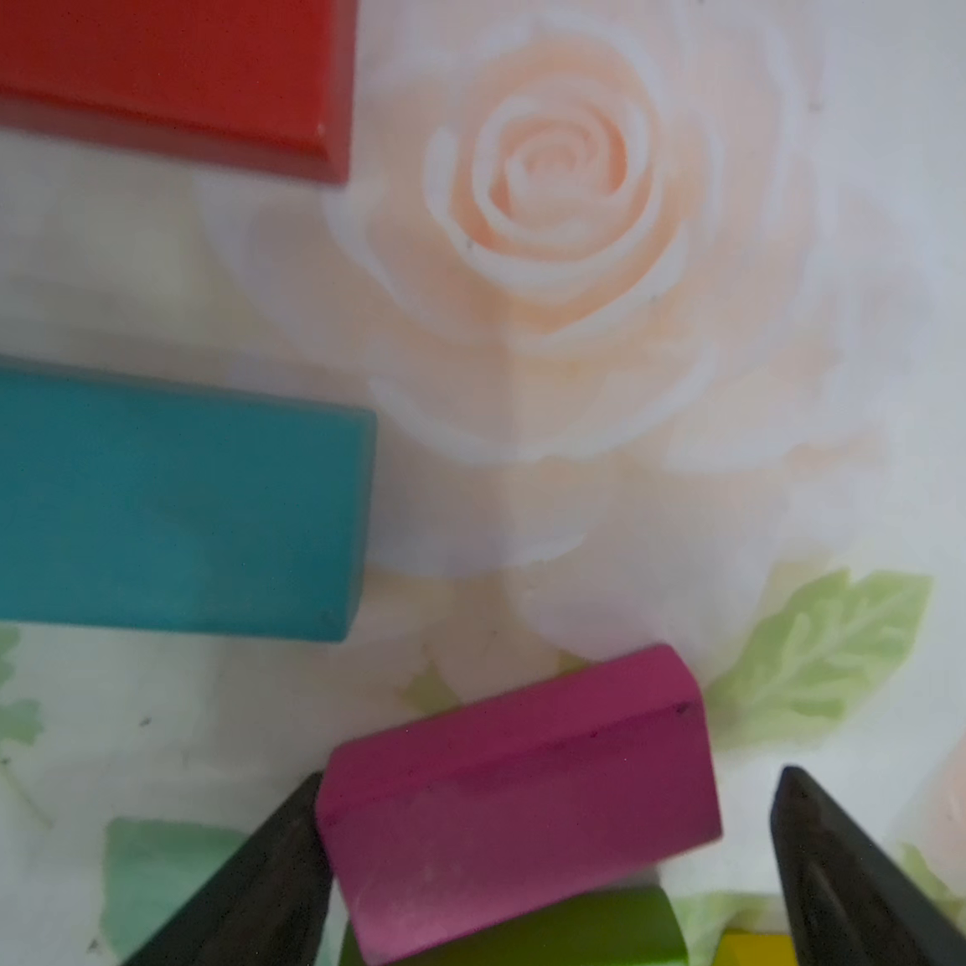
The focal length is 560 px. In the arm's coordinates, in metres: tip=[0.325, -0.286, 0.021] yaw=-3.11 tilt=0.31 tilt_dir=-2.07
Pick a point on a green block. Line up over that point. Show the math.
Green block: pixel (515, 950)
Where the gripper would land: (563, 805)
Offset right in the picture: about -0.009 m
Offset up in the picture: about -0.026 m
Picture right, in the arm's axes = (cos(yaw), sin(yaw)) = (cos(-3.11), sin(-3.11)) = (-1.000, -0.032)
Picture up, in the arm's axes = (-sin(yaw), cos(yaw)) = (0.032, -1.000)
Move = offset right * picture right + offset up * picture up = -0.009 * (-1.000, -0.032) + (-0.026) * (0.032, -1.000) = (0.008, 0.026) m
Goal = tip + move = (0.325, -0.286) + (0.008, 0.026) = (0.333, -0.260) m
Length of the move = sqrt(0.008^2 + 0.026^2) = 0.027 m
Lined up to begin with (within 0.02 m)? 0.027 >= 0.02, so no
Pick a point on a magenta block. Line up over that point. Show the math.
Magenta block: pixel (515, 810)
Where the gripper would land: (563, 805)
Offset right in the picture: about -0.009 m
Offset up in the picture: about 0.004 m
Picture right, in the arm's axes = (cos(yaw), sin(yaw)) = (cos(-3.11), sin(-3.11)) = (-1.000, -0.032)
Picture up, in the arm's axes = (-sin(yaw), cos(yaw)) = (0.032, -1.000)
Move = offset right * picture right + offset up * picture up = -0.009 * (-1.000, -0.032) + 0.004 * (0.032, -1.000) = (0.009, -0.004) m
Goal = tip + move = (0.325, -0.286) + (0.009, -0.004) = (0.334, -0.290) m
Length of the move = sqrt(0.009^2 + (-0.004)^2) = 0.010 m
Lined up to begin with (within 0.02 m)? 0.010 < 0.02, so yes
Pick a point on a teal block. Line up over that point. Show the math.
Teal block: pixel (80, 493)
Where the gripper would land: (563, 805)
Offset right in the picture: about -0.061 m
Offset up in the picture: about 0.054 m
Picture right, in the arm's axes = (cos(yaw), sin(yaw)) = (cos(-3.11), sin(-3.11)) = (-1.000, -0.032)
Picture up, in the arm's axes = (-sin(yaw), cos(yaw)) = (0.032, -1.000)
Move = offset right * picture right + offset up * picture up = -0.061 * (-1.000, -0.032) + 0.054 * (0.032, -1.000) = (0.063, -0.052) m
Goal = tip + move = (0.325, -0.286) + (0.063, -0.052) = (0.388, -0.338) m
Length of the move = sqrt(0.063^2 + (-0.052)^2) = 0.082 m
Lined up to begin with (within 0.02 m)? 0.082 >= 0.02, so no
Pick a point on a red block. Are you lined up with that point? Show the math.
Red block: pixel (124, 79)
Where the gripper would land: (563, 805)
Offset right in the picture: about -0.051 m
Offset up in the picture: about 0.099 m
Picture right, in the arm's axes = (cos(yaw), sin(yaw)) = (cos(-3.11), sin(-3.11)) = (-1.000, -0.032)
Picture up, in the arm's axes = (-sin(yaw), cos(yaw)) = (0.032, -1.000)
Move = offset right * picture right + offset up * picture up = -0.051 * (-1.000, -0.032) + 0.099 * (0.032, -1.000) = (0.054, -0.097) m
Goal = tip + move = (0.325, -0.286) + (0.054, -0.097) = (0.379, -0.383) m
Length of the move = sqrt(0.054^2 + (-0.097)^2) = 0.111 m
Lined up (within 0.02 m)? 0.111 >= 0.02, so no
